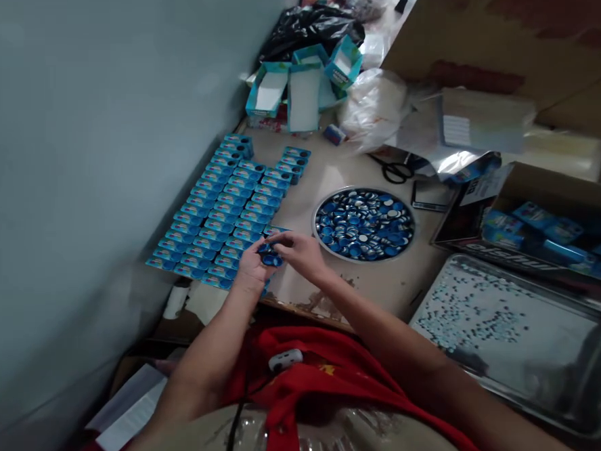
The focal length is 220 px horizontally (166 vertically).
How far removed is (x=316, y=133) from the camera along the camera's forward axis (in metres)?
0.764

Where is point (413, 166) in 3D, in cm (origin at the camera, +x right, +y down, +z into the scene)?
(36.4, -25.6, 79.0)

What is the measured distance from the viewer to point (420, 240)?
739 mm

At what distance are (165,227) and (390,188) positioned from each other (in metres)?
0.720

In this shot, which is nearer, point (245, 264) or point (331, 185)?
point (245, 264)

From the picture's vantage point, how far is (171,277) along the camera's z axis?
85.1 cm

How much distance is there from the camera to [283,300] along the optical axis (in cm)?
63.3

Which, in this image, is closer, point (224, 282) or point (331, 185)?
point (224, 282)

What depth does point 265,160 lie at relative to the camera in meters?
0.727

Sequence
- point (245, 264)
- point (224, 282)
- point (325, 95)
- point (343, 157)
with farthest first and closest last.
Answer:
point (343, 157)
point (325, 95)
point (224, 282)
point (245, 264)

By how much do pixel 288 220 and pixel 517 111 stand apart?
0.842 m

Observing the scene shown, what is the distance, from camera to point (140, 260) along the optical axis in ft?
1.861

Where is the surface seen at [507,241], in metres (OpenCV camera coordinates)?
(0.558, 0.058, 0.695)

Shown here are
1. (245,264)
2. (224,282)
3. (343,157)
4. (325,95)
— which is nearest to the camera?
(245,264)

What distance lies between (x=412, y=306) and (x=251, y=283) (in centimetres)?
52.0

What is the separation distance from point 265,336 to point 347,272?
33.0 cm

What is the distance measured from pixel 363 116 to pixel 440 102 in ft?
0.731

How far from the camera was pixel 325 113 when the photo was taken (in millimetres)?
787

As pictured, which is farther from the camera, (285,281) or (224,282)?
(285,281)

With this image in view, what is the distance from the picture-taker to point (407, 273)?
70.8 cm

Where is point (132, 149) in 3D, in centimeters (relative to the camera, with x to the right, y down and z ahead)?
(-70.3, -42.0, 80.7)

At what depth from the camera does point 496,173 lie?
693 millimetres

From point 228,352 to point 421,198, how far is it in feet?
2.483
